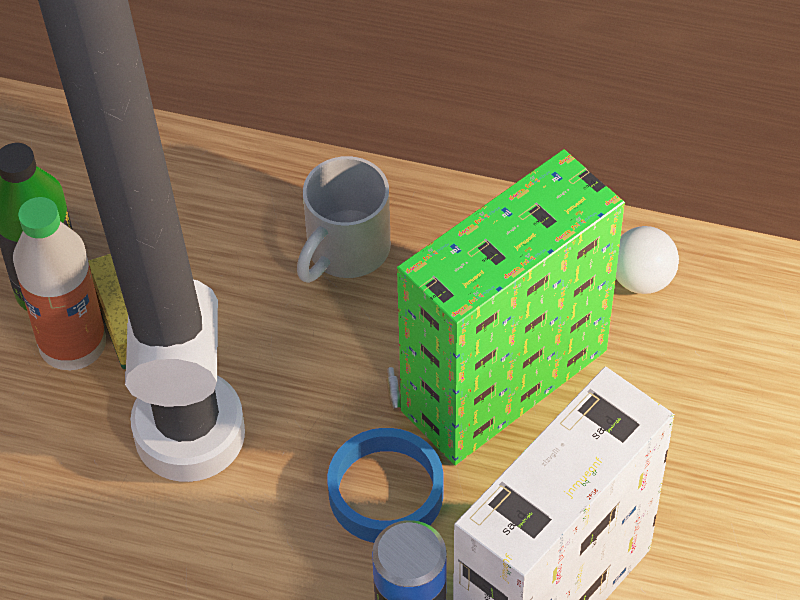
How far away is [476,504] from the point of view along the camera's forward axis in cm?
145.2

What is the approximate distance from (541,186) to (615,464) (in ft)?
0.799

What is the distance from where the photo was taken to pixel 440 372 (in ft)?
5.297

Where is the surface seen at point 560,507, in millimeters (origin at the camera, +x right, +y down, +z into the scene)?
(109, 141, 1450)

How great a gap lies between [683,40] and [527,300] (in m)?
1.361

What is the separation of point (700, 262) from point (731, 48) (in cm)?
111.0

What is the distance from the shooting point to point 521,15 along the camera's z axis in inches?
114.28

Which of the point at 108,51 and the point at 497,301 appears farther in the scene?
the point at 497,301

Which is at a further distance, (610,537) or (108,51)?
(610,537)

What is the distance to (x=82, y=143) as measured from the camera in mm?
1382

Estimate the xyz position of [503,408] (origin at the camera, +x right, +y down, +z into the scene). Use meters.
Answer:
(0.083, 0.087, 1.696)

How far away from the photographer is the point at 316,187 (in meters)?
1.797

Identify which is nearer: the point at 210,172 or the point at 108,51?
the point at 108,51

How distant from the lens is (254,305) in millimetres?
1796

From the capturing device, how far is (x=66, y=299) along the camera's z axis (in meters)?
1.681

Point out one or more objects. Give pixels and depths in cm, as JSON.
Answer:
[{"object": "plug", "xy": [393, 390], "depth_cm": 173.5}, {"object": "ball", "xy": [646, 260], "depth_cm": 175.3}]

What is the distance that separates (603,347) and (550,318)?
0.127m

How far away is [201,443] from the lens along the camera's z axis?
168.1 centimetres
